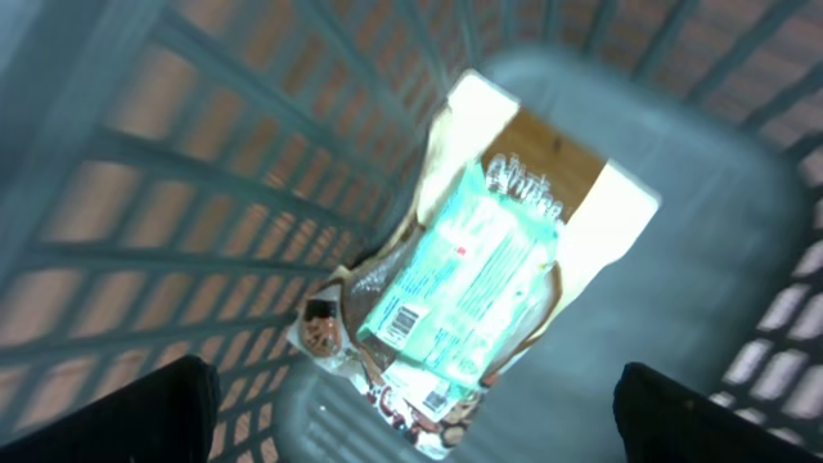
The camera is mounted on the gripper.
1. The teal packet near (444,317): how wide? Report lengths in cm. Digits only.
7.2
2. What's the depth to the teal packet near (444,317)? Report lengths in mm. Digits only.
248
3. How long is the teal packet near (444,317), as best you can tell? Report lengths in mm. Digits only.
116
